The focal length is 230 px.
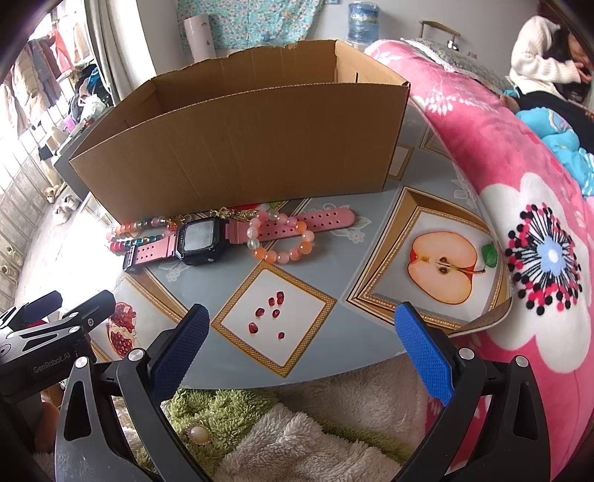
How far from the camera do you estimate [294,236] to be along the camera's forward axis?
0.646 ft

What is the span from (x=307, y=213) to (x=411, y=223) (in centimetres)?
10.0

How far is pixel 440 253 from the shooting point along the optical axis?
0.180 metres

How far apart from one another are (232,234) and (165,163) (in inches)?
3.75

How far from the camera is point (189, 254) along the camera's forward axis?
182mm

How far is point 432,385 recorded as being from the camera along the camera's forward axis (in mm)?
64

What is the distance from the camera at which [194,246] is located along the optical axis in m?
0.187

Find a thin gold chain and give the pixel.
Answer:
(230,213)

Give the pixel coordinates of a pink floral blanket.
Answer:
[520,208]

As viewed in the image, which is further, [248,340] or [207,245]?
[207,245]

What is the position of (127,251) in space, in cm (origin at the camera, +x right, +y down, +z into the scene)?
(-19.2, 0.9, 19.6)

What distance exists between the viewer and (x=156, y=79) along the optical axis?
9.25 inches

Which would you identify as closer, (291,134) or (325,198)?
(291,134)

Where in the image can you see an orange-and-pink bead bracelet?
(278, 237)

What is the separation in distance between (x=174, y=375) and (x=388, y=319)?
0.471 ft

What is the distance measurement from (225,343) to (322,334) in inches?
2.82

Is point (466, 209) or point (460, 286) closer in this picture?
point (460, 286)

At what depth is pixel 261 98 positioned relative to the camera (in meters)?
0.139

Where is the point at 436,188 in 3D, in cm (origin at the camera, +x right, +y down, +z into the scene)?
(15.1, -6.2, 22.1)

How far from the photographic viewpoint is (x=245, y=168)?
194mm
